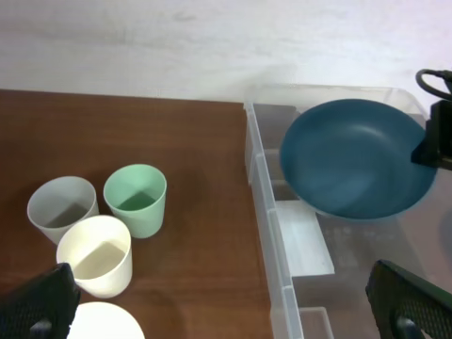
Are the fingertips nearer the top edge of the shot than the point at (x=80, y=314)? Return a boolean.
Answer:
True
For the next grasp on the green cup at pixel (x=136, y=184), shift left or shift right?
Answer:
left
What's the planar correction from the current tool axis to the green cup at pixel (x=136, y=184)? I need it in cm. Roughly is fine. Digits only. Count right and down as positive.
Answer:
[-12, 13]
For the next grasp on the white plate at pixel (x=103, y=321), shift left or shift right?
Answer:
left
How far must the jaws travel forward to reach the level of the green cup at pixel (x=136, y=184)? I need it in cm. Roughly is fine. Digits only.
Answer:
30
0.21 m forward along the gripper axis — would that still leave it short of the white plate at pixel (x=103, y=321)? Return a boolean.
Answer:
False
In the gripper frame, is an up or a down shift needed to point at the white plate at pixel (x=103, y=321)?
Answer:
down
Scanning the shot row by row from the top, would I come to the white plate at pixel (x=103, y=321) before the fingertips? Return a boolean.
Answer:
False
